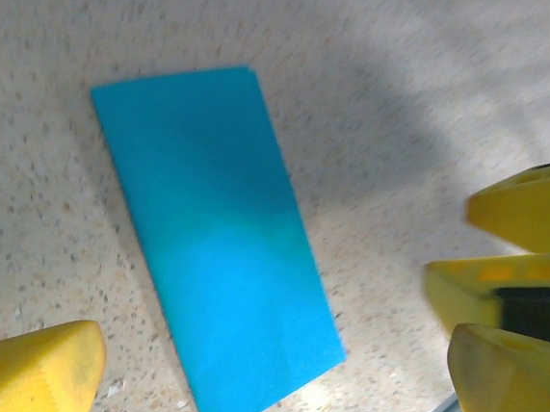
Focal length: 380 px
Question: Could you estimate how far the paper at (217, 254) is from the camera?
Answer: approximately 21.2 cm

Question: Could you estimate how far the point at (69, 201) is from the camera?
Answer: approximately 18.1 cm

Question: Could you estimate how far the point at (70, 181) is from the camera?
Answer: approximately 18.3 cm

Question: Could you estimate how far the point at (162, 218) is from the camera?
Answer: approximately 20.1 cm

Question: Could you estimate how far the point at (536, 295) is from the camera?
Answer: approximately 10.1 cm

